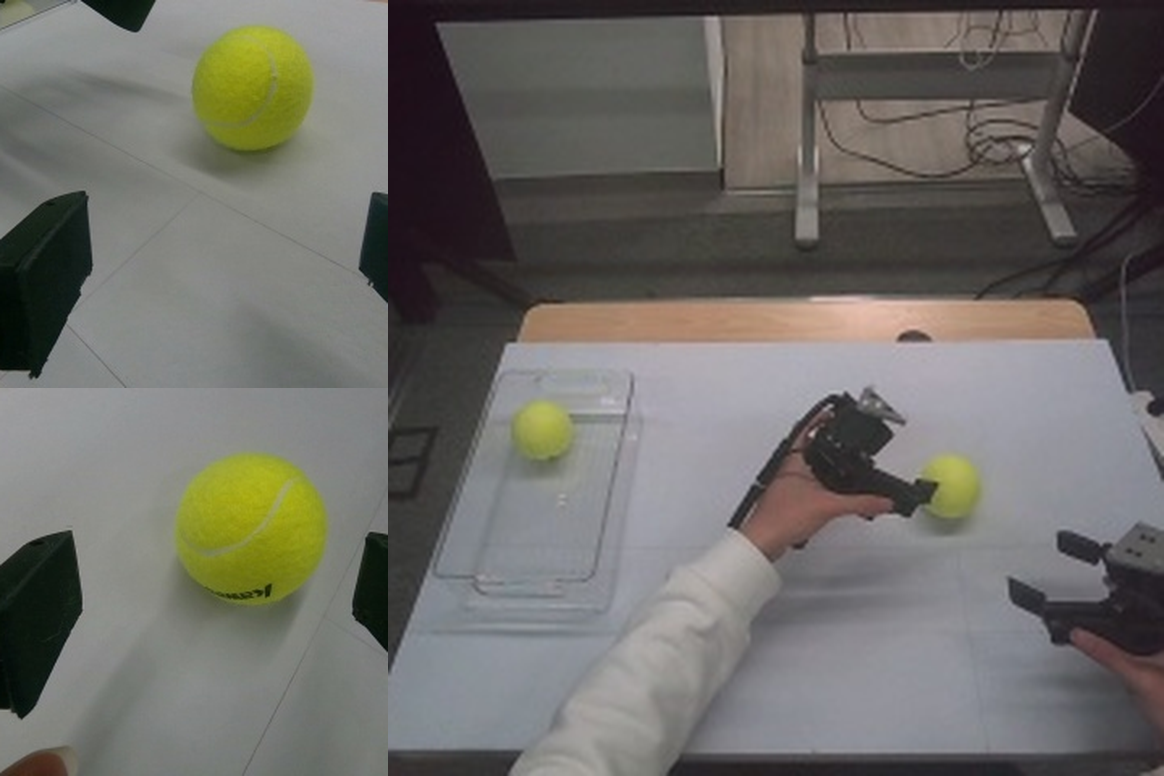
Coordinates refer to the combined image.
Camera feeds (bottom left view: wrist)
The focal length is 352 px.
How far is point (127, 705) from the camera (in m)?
0.150
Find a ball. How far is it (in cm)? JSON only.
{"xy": [251, 528], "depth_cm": 12.9}
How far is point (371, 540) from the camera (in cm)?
9.3
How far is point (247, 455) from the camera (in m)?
0.143
